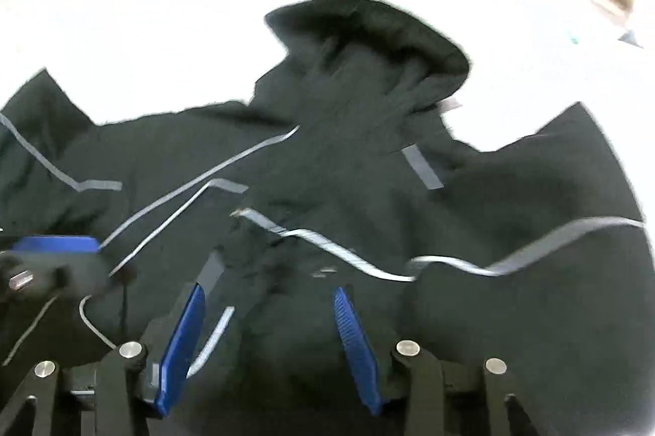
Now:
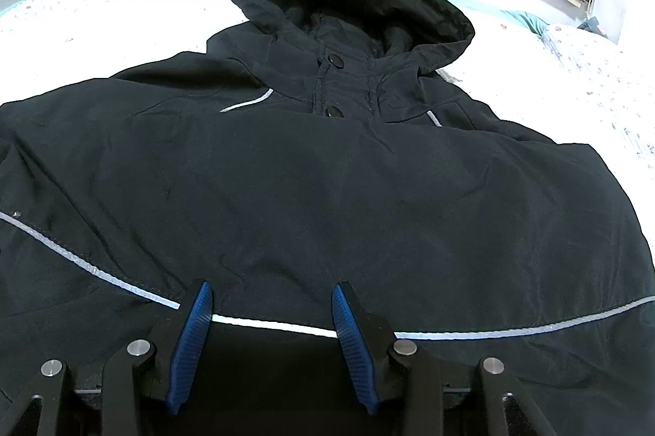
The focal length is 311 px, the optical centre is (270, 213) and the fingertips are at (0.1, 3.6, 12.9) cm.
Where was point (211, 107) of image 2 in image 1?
[250, 141]
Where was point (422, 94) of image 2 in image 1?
[411, 130]
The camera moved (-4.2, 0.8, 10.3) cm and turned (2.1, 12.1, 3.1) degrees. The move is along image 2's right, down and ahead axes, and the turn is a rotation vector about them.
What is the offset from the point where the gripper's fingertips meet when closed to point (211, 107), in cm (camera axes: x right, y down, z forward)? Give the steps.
Match in image 1: (250, 141)
Lens distortion: too large to triangulate
Depth ~ 18.4 cm
Right of the camera ~ -3.7 cm
Down from the camera ~ -6.6 cm
From the fingertips = (right, down, depth) - fingertips = (-3.7, -6.6, 18.4) - (0.1, 3.6, 12.9) = (-3.8, -10.2, 5.5) cm
Between the fingers? no
